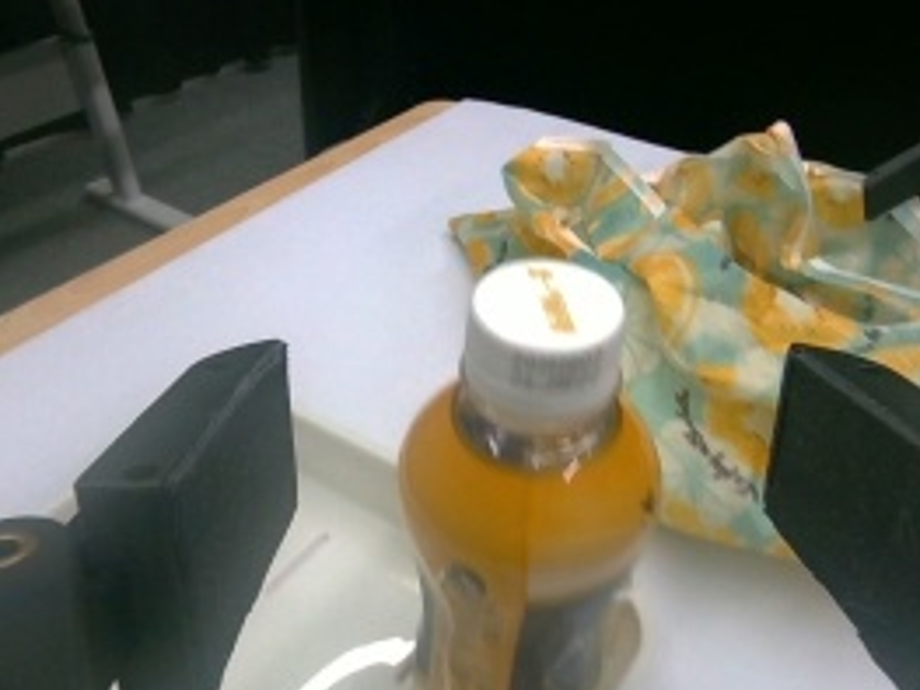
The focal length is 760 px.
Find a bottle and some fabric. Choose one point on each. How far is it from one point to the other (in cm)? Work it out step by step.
Bottle: pixel (529, 471), depth ≈ 15.6 cm
Fabric: pixel (767, 253), depth ≈ 42.1 cm
Gap across the image ≈ 17.9 cm
Depth gap = 42.1 - 15.6 = 26.5 cm
Straight-line distance = √(gap across the image² + depth gap²) = √(17.9² + 26.5²) = 32.0 cm
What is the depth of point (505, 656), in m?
0.185
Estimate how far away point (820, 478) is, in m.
0.095
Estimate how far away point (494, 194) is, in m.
0.536
